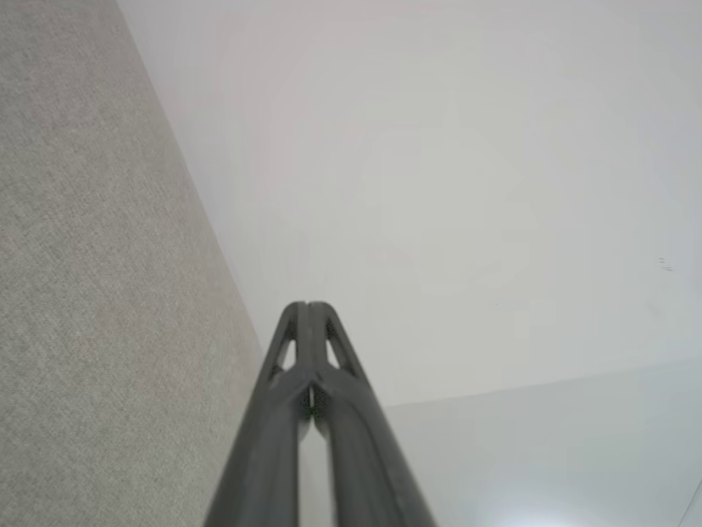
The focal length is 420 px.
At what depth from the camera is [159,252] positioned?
0.955 ft

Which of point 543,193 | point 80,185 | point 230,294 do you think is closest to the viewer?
point 80,185

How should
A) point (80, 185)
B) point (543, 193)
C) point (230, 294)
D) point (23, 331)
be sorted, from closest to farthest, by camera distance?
1. point (23, 331)
2. point (80, 185)
3. point (230, 294)
4. point (543, 193)

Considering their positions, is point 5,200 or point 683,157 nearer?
point 5,200

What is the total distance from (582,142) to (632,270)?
0.228 meters

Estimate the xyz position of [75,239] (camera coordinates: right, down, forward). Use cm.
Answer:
(-14.6, -1.3, 20.8)

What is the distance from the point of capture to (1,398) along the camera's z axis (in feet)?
0.504

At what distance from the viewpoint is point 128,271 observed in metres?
0.248

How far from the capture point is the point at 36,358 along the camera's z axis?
172 mm

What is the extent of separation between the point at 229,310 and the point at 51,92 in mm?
253

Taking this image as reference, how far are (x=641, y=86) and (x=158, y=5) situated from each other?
1.859 feet

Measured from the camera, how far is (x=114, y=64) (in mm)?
287

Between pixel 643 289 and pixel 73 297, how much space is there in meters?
0.740

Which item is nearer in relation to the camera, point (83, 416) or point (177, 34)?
point (83, 416)

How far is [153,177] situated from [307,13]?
11.20 inches

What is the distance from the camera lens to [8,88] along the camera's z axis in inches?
7.12

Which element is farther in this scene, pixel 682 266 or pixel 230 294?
pixel 682 266

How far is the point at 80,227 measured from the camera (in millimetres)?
214

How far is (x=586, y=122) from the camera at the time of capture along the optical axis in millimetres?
522

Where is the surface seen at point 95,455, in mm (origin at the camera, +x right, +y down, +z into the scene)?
(-127, 96, 198)

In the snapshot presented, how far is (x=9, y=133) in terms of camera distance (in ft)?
0.581

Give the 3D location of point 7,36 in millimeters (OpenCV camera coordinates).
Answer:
(-172, -114, 185)

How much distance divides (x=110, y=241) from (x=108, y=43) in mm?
161
